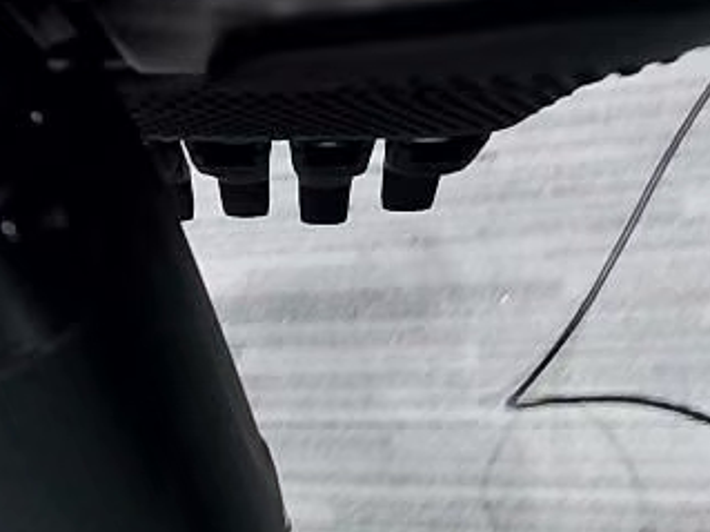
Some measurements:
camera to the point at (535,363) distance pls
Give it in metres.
0.634m.

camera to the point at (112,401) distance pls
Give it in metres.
0.061m.

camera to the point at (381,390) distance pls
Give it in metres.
0.644m.

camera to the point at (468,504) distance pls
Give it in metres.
0.602m.

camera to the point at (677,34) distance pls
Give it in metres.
0.068m.

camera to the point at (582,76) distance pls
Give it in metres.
0.075m.

